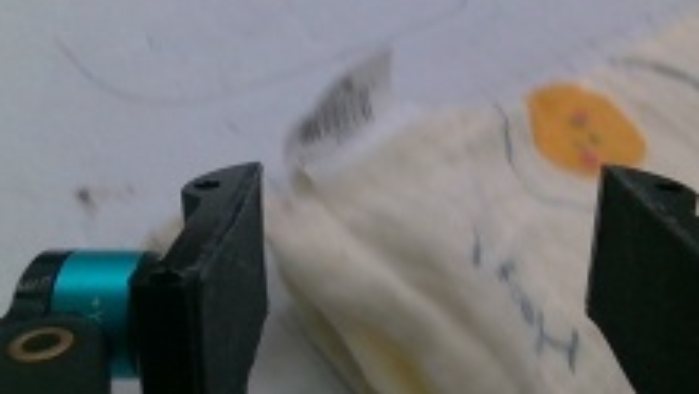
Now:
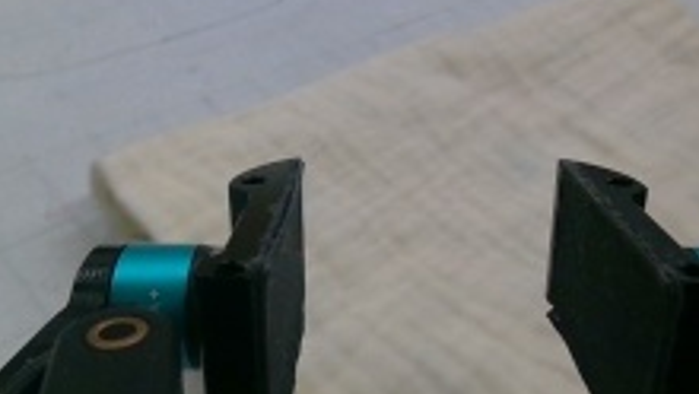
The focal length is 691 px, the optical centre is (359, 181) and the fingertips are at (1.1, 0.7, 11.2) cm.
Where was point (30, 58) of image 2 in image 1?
[196, 79]
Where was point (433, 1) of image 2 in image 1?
[625, 8]
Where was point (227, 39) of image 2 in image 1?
[407, 56]
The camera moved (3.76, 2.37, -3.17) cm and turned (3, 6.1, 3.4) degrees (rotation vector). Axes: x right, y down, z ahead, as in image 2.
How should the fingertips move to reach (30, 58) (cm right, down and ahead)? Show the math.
In image 1: (196, 79)
Lens distortion: small
Corrected for the turn = (196, 79) rotated by (-3, -6.1, -3.4) degrees = (112, 125)
Parallax in x = 112 - 30 = 82 px
Pixels from centre = 112 - 359 = -247 px
Depth = (focal length * move right - pixels from centre * move ahead) / parallax = (691 * 3.76 - (-247) * (-3.17)) / 82 = (2598.16 - 782.99) / 82 = 1815.17 / 82 = 22.1 cm
Right of the camera = (x - centre x) * depth / focal length = (30 - 359) * 22.1 / 691 = -10.5 cm
Down from the camera = (y - centre y) * depth / focal length = (58 - 181) * 22.1 / 691 = -3.9 cm
Offset = (right, down, depth) - fingertips = (-10.5, -3.9, 22.1) - (1.1, 0.7, 11.2) = (-11.6, -4.6, 10.9) cm
Between the fingers? no
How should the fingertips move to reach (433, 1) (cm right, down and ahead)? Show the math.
In image 1: (625, 8)
Lens distortion: small
Corrected for the turn = (625, 8) rotated by (-3, -6.1, -3.4) degrees = (532, 38)
Parallax in x = 532 - 433 = 99 px
Pixels from centre = 532 - 359 = 173 px
Depth = (focal length * move right - pixels from centre * move ahead) / parallax = (691 * 3.76 - 173 * (-3.17)) / 99 = (2598.16 - (-548.41)) / 99 = 3146.57 / 99 = 31.8 cm
Right of the camera = (x - centre x) * depth / focal length = (433 - 359) * 31.8 / 691 = 3.4 cm
Down from the camera = (y - centre y) * depth / focal length = (1 - 181) * 31.8 / 691 = -8.3 cm
Offset = (right, down, depth) - fingertips = (3.4, -8.3, 31.8) - (1.1, 0.7, 11.2) = (2.3, -9.0, 20.6) cm
Between the fingers? no
